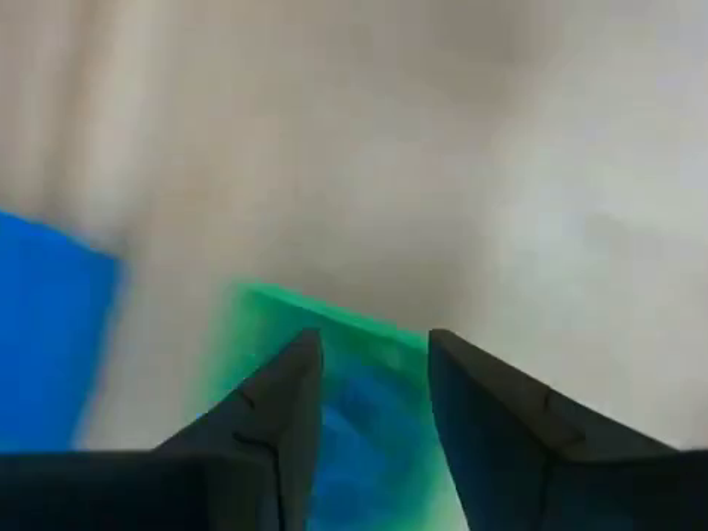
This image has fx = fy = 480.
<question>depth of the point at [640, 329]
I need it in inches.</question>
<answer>About 9.1 in.</answer>
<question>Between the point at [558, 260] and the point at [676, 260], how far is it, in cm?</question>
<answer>About 5.1 cm.</answer>
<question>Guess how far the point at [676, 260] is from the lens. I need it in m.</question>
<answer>About 0.228 m.</answer>
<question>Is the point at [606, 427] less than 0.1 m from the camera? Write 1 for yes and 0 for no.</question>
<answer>1</answer>
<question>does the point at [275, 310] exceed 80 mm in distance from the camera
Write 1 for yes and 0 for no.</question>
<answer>1</answer>
